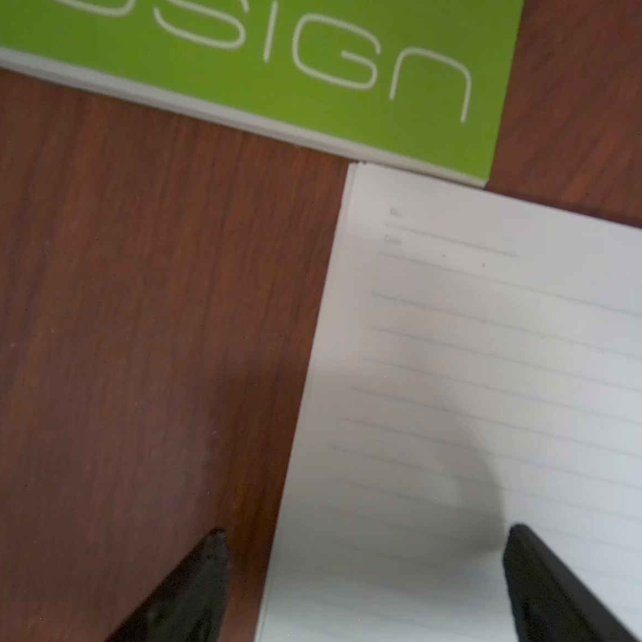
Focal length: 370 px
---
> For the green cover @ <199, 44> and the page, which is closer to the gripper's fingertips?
the page
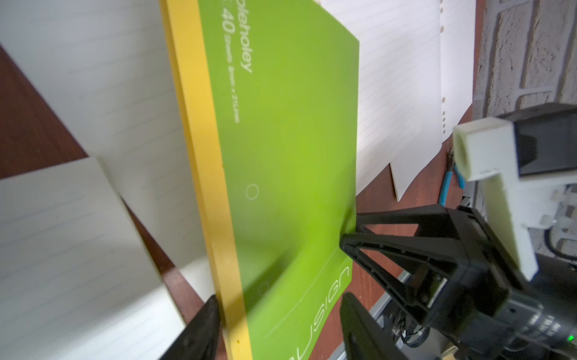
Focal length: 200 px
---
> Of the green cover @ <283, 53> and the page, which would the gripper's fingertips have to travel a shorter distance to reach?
the page
